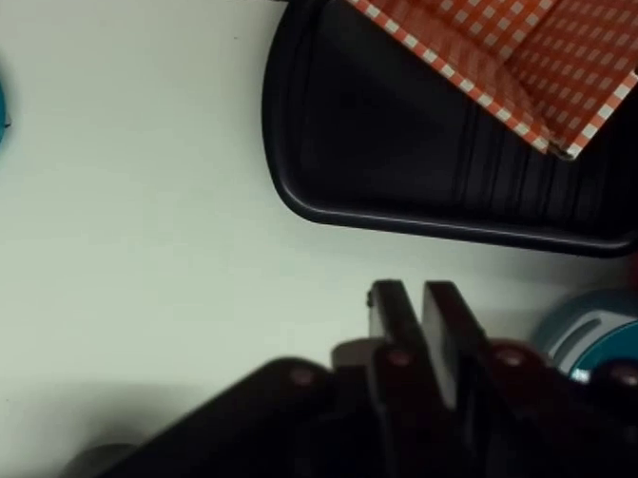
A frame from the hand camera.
The z-distance from the camera to the spot at (x=66, y=181) is 46.1cm.
The distance from the camera to the spot at (x=17, y=370) comes out to 49.1cm.
In the real scene, the spot at (x=83, y=115) and the spot at (x=450, y=382) are separated by 37.5cm, point to point.
The vector from the spot at (x=326, y=185) to the spot at (x=66, y=181) has a length of 17.5cm.
Relative to the camera, the spot at (x=326, y=185) sits at a depth of 45.1cm.
The distance between the lens and the spot at (x=450, y=382) is 14.2cm.
